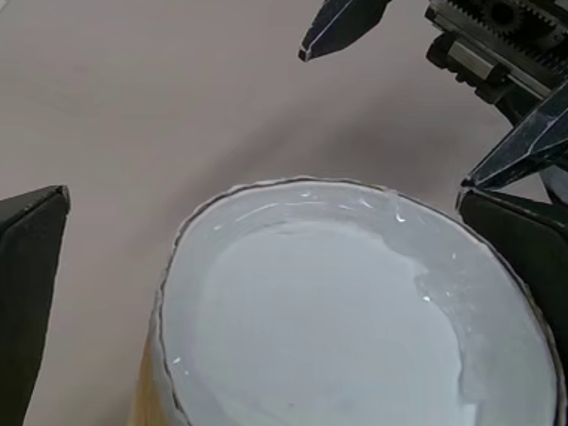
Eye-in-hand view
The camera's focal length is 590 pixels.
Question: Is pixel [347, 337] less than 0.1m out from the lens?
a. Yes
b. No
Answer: a

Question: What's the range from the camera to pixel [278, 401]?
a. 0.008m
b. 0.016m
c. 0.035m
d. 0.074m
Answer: d

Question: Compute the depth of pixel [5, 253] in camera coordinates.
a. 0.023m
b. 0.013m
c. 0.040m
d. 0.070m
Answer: d

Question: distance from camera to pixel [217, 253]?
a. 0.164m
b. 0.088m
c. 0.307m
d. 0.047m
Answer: b

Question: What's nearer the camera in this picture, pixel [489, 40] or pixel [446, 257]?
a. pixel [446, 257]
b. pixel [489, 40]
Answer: a

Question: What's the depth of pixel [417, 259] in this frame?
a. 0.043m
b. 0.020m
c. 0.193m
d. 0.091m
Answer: d

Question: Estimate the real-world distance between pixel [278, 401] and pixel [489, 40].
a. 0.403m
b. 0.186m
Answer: b

